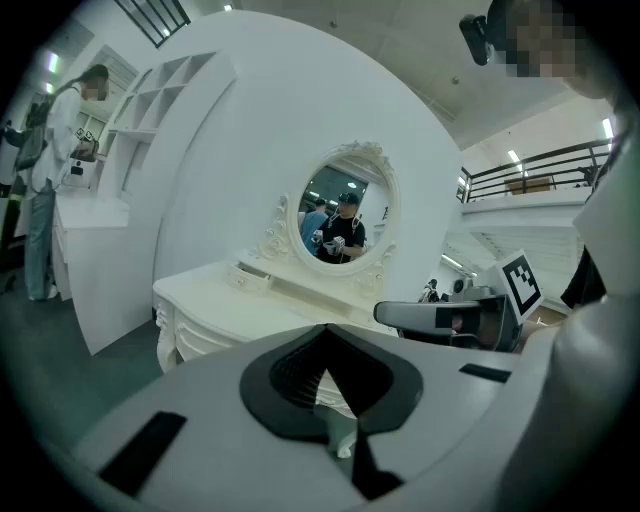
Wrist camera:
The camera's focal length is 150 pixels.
Query: How far is the spot at pixel 270,234 located from the spot at pixel 378,217 (centimeters)? Return JSON.
Result: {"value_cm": 55.7}
Query: How much distance separates the camera from the spot at pixel 286,233 (centimeters)? Return JSON.
Result: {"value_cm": 70.5}
Query: Camera distance of the spot at pixel 345,194 (centimeters)? Return JSON.
Result: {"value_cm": 73.6}
Query: Given 40 cm, is the spot at pixel 270,234 nearer the camera than that? Return JSON.
Result: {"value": false}
Query: What distance separates the spot at pixel 237,211 from the camera (centimeters)? Return JSON.
Result: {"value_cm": 70.9}
